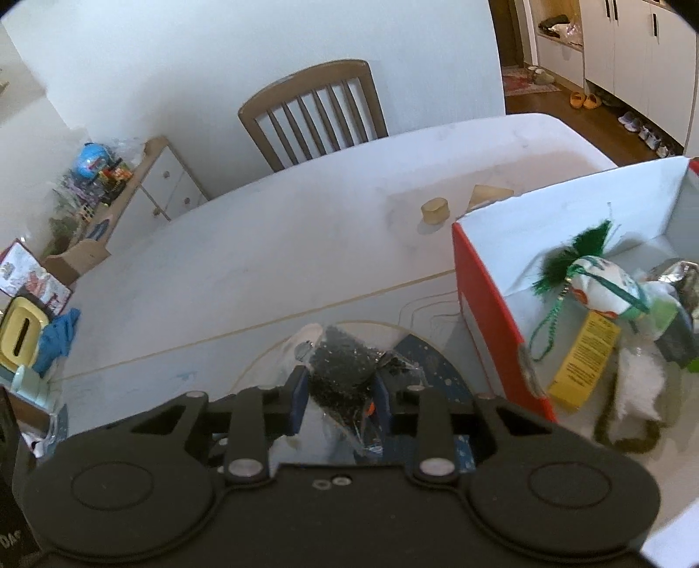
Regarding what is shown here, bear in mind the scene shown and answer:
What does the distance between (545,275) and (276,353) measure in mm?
263

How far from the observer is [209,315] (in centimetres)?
38.5

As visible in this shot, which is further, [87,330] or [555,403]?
[87,330]

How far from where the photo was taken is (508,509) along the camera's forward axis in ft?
0.137

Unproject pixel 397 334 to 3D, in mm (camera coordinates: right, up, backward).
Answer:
(49, -30, -286)

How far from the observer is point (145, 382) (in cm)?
35.7

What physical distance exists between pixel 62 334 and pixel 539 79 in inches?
118.10

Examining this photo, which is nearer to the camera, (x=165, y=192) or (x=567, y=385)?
(x=567, y=385)

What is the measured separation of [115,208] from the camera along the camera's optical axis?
73.5cm

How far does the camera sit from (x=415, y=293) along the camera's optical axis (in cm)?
30.6

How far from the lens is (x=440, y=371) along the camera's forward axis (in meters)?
0.251

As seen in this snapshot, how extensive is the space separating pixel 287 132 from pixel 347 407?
3.554 feet

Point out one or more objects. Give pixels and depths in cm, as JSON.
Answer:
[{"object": "green tassel", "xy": [599, 280], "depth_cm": 17.3}, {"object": "yellow carton", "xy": [583, 363], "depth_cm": 17.8}]

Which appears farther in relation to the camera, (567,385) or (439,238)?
(439,238)

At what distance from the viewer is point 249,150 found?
1085 mm

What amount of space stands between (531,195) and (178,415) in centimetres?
22.1

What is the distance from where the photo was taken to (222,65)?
0.813 meters

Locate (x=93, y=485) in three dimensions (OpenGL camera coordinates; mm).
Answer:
(-47, -35, -40)
